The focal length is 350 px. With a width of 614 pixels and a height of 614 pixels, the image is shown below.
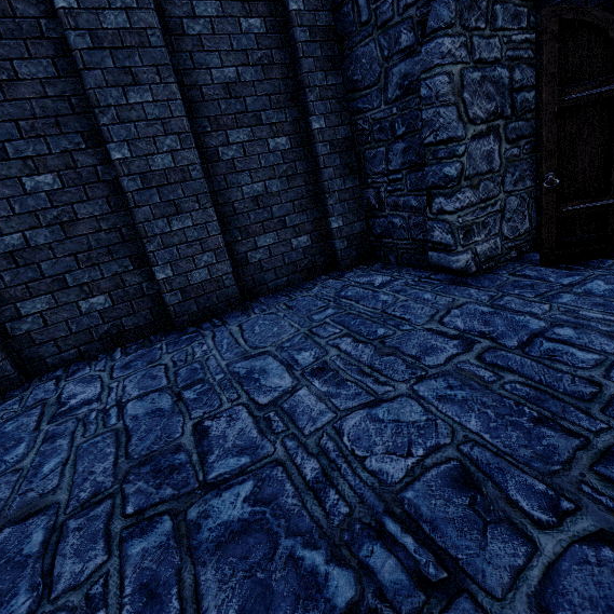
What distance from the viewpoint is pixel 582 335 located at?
2.68 m

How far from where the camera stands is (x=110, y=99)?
393 centimetres

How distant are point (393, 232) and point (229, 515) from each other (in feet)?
14.6

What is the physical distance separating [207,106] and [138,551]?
4.79m

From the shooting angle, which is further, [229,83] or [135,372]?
[229,83]

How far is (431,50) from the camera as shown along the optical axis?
3.45 metres

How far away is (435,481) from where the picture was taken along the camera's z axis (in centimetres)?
180

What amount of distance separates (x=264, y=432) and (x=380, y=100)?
4.46 metres

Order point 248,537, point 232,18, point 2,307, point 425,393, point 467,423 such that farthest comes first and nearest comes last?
point 232,18, point 2,307, point 425,393, point 467,423, point 248,537

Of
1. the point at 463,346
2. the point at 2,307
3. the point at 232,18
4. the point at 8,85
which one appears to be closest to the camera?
the point at 463,346

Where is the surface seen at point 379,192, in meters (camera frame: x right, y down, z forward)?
(1.14, -1.79, 5.28)

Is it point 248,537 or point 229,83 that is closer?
point 248,537

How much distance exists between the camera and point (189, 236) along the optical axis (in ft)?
15.2

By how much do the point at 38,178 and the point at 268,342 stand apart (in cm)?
321

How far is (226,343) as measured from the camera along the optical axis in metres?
4.08

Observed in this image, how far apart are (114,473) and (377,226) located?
4.72m

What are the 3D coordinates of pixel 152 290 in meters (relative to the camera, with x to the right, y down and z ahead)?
(-2.09, -0.23, 4.77)

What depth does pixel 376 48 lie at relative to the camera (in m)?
4.34

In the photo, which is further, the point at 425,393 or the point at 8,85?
the point at 8,85

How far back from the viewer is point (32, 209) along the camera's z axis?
4.02m

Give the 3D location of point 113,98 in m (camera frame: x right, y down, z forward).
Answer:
(-2.20, -2.39, 3.94)

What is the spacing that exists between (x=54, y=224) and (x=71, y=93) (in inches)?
59.1

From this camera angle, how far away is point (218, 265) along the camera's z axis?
4.89m
